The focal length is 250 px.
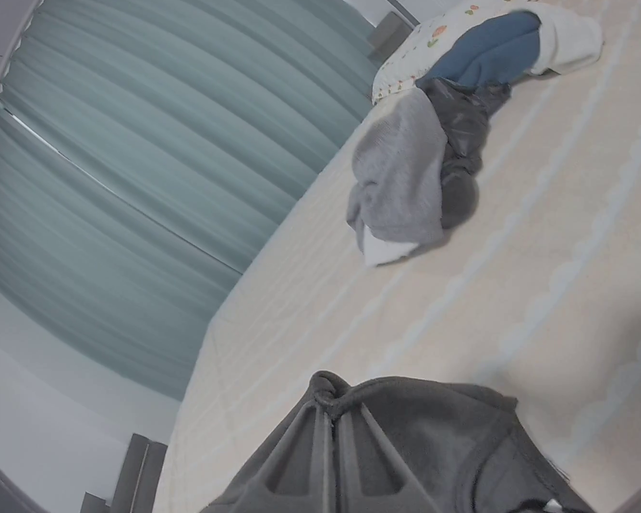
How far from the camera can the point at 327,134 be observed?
1345mm

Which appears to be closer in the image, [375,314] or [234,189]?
[375,314]

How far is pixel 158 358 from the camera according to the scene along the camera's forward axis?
179.7 centimetres

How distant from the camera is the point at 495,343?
15.3 centimetres

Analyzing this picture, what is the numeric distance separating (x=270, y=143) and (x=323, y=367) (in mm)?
1304

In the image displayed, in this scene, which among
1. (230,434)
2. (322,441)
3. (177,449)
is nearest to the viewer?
(322,441)

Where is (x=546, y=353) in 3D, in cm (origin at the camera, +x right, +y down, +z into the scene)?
(14.6, 6.1, 11.8)

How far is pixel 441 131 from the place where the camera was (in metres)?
0.266

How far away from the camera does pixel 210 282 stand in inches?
62.39

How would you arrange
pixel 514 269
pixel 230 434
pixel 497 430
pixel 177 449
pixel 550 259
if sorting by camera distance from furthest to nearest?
1. pixel 177 449
2. pixel 230 434
3. pixel 514 269
4. pixel 550 259
5. pixel 497 430

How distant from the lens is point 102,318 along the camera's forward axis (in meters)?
1.549

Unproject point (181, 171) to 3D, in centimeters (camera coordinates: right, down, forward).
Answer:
(-79.8, -49.6, 129.3)

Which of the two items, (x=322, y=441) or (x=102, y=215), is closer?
(x=322, y=441)

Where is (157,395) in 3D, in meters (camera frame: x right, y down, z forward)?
(-1.602, 1.319, 1.943)

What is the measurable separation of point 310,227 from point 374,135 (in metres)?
0.440

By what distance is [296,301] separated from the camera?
500mm

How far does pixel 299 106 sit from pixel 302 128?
0.409ft

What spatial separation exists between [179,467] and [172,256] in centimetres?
126.5

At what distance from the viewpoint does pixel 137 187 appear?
4.187ft

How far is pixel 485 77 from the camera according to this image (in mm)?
285

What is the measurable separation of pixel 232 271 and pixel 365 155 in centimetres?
142.6

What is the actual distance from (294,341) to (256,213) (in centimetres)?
116.9
